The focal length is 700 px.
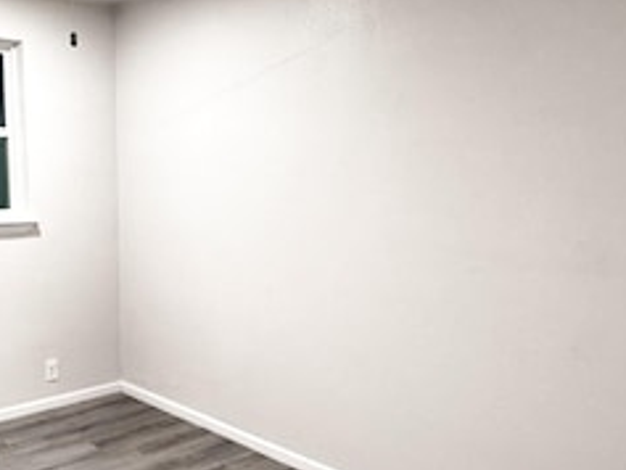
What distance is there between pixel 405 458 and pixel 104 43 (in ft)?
9.39

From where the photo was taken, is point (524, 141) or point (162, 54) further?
point (162, 54)

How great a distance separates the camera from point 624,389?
102 inches

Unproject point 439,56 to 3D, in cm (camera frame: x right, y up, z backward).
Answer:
(44, 66, -294)

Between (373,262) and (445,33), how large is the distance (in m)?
0.94

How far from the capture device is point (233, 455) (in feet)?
11.8

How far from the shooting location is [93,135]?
4.14m

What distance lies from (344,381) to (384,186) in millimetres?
900

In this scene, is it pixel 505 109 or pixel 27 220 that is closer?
pixel 505 109

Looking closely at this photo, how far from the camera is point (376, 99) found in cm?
311

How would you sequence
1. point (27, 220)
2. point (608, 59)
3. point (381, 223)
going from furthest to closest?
point (27, 220), point (381, 223), point (608, 59)

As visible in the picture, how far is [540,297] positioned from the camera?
9.03 ft

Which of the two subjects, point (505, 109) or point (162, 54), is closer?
point (505, 109)

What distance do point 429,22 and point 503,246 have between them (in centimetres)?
90

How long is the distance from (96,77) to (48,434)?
212cm

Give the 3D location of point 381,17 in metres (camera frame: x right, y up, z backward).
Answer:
(0.24, 0.87, -3.08)

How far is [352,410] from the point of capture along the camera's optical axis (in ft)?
10.8

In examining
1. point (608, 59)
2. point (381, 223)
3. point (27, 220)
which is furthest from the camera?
point (27, 220)

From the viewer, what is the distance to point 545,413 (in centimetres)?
275

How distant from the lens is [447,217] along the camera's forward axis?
2953mm

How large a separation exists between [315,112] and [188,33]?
99 centimetres

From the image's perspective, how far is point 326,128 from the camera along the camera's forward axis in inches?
129

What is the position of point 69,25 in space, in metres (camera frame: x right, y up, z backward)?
(-1.41, 1.22, -3.96)
